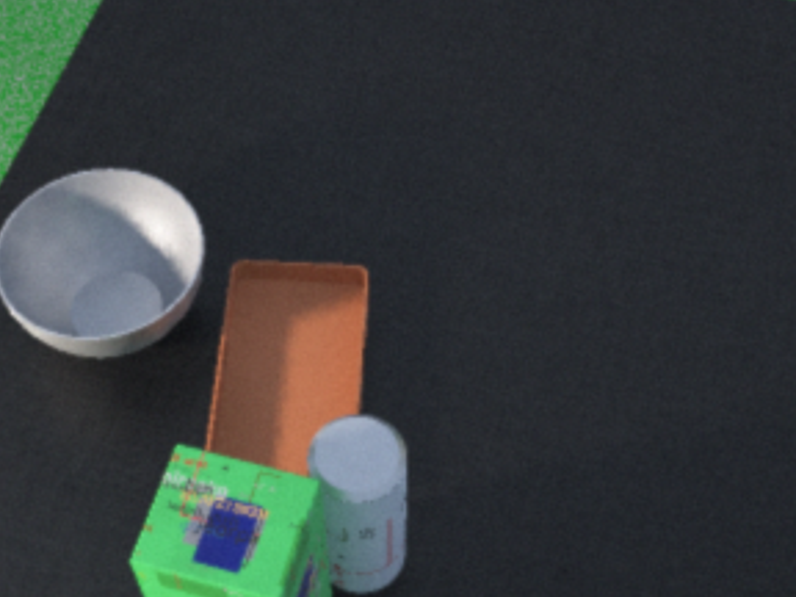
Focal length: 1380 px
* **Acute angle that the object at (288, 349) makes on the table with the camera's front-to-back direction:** 3°
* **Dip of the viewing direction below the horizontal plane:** 56°
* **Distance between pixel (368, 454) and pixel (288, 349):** 20.5 centimetres
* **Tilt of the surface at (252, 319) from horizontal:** 0°
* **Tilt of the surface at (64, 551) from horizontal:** 0°
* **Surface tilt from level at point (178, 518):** 0°
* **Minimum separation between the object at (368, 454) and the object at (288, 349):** 0.8 centimetres
